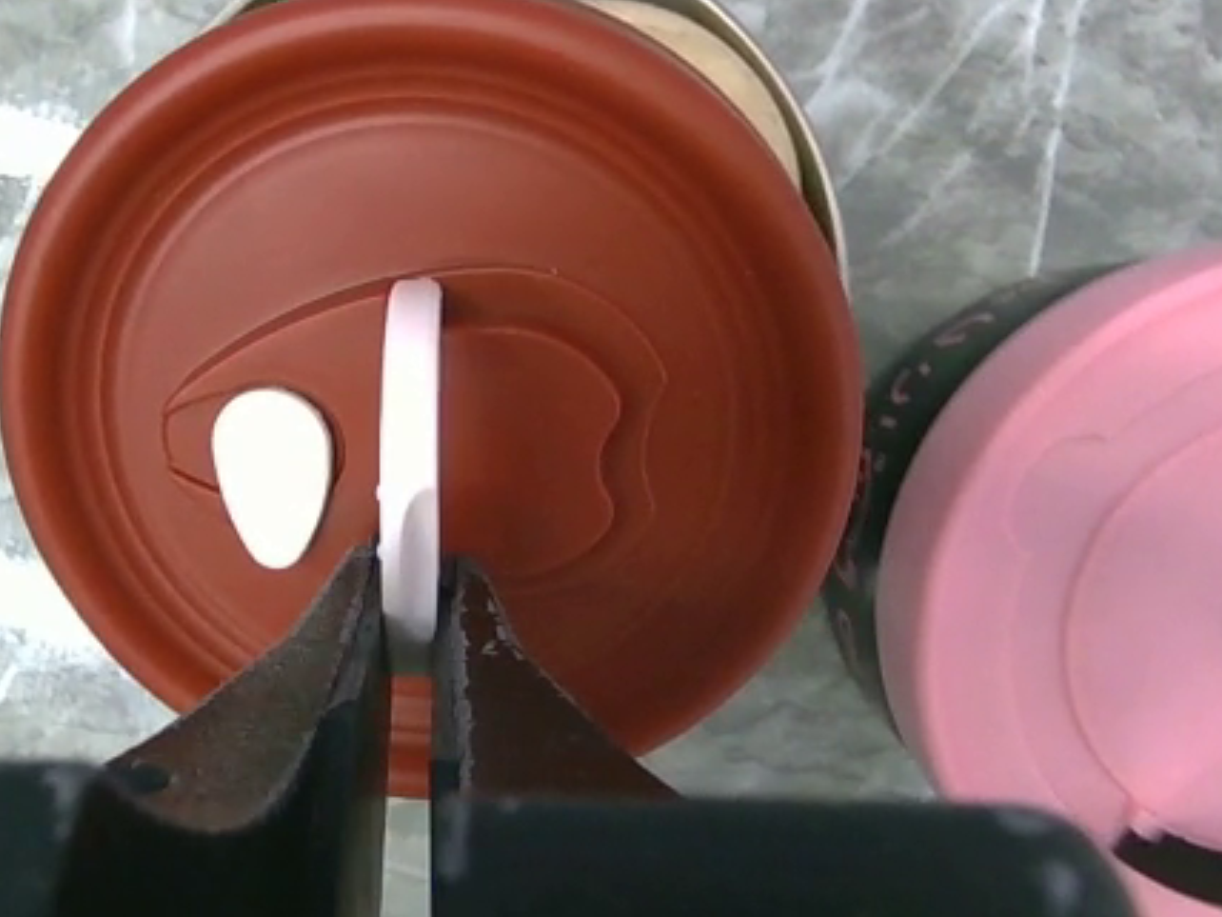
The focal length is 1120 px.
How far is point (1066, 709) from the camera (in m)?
0.176
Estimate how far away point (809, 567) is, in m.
0.147
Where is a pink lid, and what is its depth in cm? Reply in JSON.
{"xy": [1134, 601], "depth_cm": 17.3}
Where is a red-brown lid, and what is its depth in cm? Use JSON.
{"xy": [652, 349], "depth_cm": 14.1}
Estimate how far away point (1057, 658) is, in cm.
17.5
